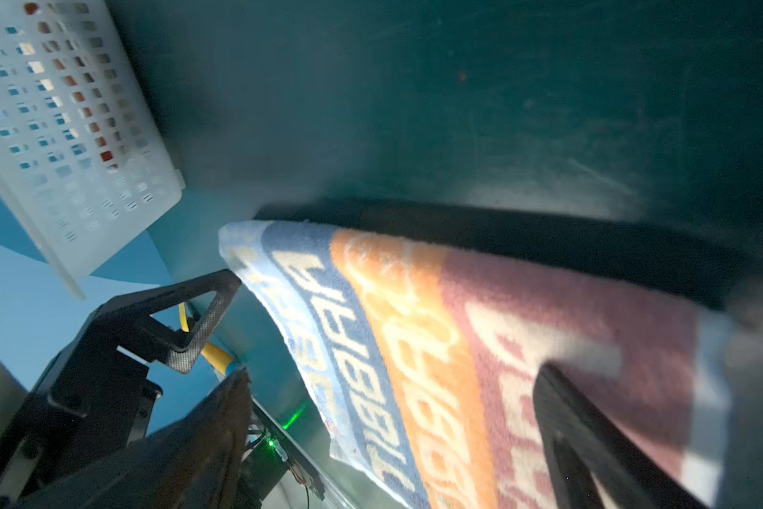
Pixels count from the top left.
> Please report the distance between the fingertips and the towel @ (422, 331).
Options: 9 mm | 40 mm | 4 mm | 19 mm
40 mm
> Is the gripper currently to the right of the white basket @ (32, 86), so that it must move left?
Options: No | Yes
Yes
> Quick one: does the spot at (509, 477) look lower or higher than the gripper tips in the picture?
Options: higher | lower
lower
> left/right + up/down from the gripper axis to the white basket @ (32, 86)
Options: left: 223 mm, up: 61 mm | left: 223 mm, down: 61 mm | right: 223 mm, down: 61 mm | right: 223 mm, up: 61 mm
left: 223 mm, up: 61 mm
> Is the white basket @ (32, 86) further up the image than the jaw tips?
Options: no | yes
yes
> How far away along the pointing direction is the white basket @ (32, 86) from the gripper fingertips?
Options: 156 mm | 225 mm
156 mm
